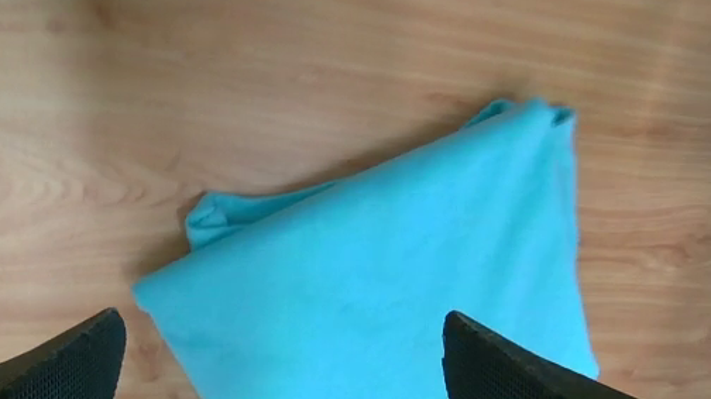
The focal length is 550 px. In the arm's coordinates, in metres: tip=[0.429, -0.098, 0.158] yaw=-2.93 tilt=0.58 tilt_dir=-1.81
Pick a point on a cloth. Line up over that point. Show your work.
Cloth: pixel (306, 305)
Spot straight below the gripper: (207, 200)
Offset right in the picture ≈ 0.047 m
Offset up in the picture ≈ -0.055 m
Picture right, in the arm's axes = (cos(yaw), sin(yaw)) = (cos(-2.93), sin(-2.93)) = (-0.978, -0.210)
Picture up, in the arm's axes = (-sin(yaw), cos(yaw)) = (0.210, -0.978)
Move = offset right * picture right + offset up * picture up = 0.047 * (-0.978, -0.210) + (-0.055) * (0.210, -0.978) = (-0.058, 0.044) m
Target = tip + move = (0.429, -0.098) + (-0.058, 0.044) = (0.371, -0.054) m
Length of the move = sqrt((-0.058)^2 + 0.044^2) = 0.073 m
Lined up before the move (within 0.02 m)? 0.073 >= 0.02, so no
